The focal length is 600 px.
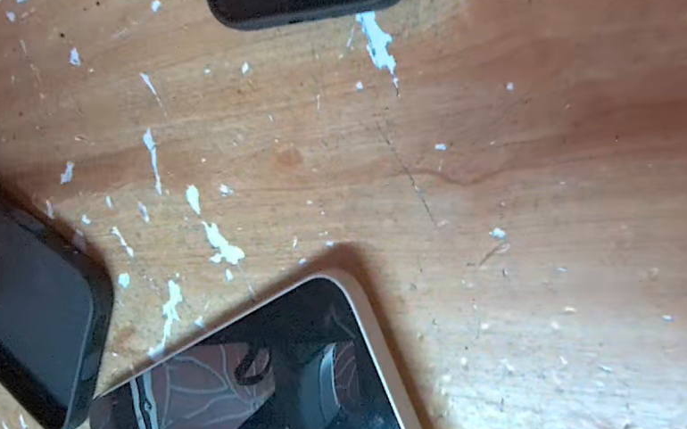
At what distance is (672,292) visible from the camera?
13.5 centimetres

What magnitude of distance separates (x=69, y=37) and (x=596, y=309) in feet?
0.72

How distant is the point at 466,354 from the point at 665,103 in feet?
0.27

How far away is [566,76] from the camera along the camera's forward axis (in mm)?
141

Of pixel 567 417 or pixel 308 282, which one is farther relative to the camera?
pixel 308 282

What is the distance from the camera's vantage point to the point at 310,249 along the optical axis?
19.6 cm

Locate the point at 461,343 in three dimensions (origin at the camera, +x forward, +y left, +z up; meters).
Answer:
(0.169, -0.034, -0.033)

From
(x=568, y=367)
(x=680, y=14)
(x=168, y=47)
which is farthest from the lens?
(x=168, y=47)

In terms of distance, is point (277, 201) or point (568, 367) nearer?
point (568, 367)

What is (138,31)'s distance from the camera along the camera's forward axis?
226 millimetres

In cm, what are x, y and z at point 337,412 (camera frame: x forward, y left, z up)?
(18.4, 0.0, -5.4)

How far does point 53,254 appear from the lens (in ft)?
0.84

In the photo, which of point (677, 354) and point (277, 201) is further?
point (277, 201)

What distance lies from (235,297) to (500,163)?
0.11 meters

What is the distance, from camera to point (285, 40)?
19.0cm

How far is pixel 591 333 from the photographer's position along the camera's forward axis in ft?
0.48

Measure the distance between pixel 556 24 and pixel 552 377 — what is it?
0.09 metres

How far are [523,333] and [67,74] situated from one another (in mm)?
201

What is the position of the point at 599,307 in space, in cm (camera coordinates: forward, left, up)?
(14.5, -6.4, -2.1)

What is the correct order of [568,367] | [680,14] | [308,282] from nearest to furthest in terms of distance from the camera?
[680,14] < [568,367] < [308,282]

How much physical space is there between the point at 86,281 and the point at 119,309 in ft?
0.05

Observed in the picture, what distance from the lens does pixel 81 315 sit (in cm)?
25.7

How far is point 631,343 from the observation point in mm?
142
